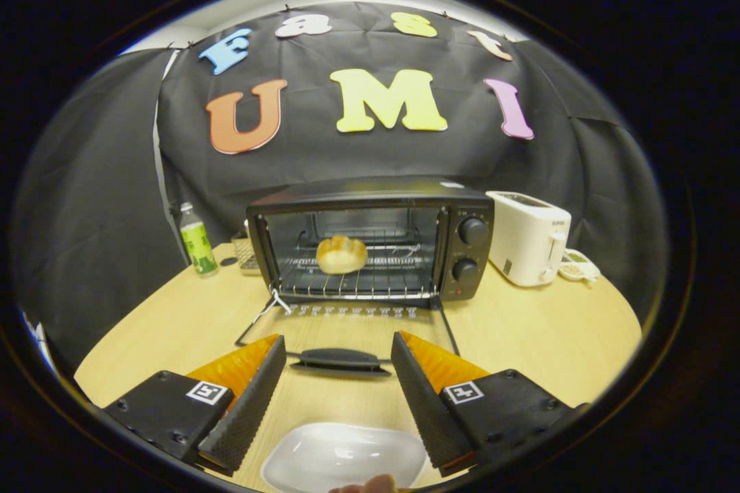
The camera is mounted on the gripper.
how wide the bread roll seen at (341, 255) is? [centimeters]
7.2 cm
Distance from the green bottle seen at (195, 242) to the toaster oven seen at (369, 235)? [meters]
0.401 m
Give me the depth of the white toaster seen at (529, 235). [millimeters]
276 mm
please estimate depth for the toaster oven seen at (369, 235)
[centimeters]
50.9 cm
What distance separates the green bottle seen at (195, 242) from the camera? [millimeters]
429 mm
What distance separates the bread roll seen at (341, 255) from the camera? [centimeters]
30.5 cm
